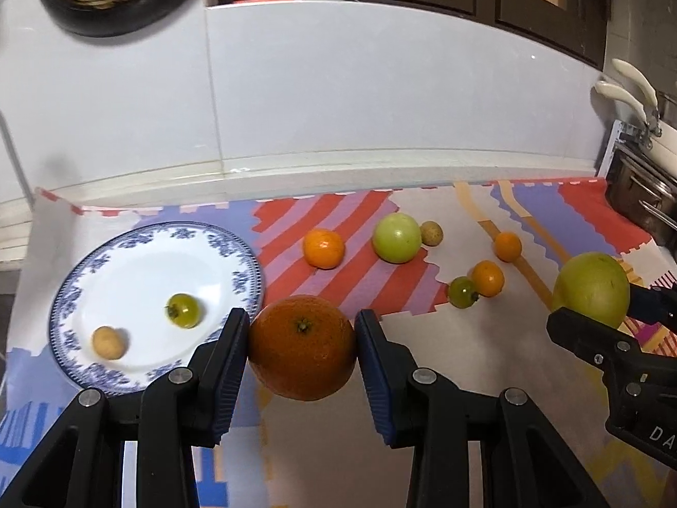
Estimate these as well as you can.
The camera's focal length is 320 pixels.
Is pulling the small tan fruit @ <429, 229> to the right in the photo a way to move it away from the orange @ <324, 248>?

Yes.

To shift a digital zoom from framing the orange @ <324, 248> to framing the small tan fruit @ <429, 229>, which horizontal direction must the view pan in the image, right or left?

Right.

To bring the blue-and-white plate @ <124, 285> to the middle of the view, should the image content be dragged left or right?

Right.

